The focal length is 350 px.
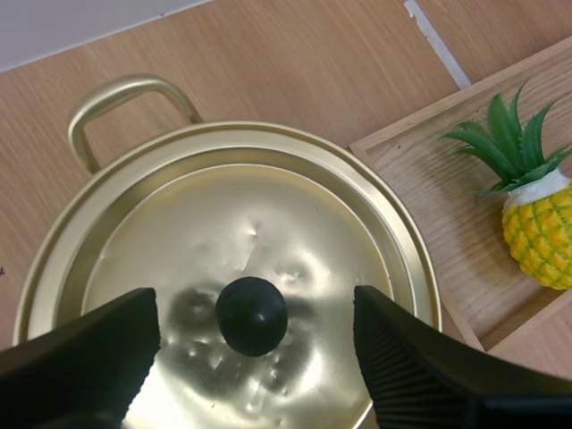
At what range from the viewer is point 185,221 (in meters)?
0.151

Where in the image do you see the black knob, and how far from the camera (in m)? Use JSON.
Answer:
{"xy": [251, 314], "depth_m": 0.118}

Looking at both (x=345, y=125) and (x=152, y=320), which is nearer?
(x=152, y=320)

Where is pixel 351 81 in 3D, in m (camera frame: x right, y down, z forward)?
(0.045, -0.100, 0.262)

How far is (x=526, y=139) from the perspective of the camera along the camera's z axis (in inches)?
8.05

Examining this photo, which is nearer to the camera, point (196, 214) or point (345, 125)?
point (196, 214)

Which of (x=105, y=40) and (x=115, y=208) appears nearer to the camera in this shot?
(x=115, y=208)

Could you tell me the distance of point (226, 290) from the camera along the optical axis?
0.424 ft

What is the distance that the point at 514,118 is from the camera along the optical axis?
0.211m

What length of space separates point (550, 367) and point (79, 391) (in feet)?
0.954

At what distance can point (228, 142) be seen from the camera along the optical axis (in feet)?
0.519

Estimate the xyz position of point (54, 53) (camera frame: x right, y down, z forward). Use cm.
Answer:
(-15.7, -10.6, 22.7)

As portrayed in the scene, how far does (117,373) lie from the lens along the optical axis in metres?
0.092

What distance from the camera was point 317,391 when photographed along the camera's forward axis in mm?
142

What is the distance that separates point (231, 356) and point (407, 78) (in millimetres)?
240

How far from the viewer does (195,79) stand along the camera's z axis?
0.792 feet

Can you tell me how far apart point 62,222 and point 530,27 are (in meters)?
0.386

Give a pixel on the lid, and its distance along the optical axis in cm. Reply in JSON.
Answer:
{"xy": [268, 215], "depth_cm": 15.6}
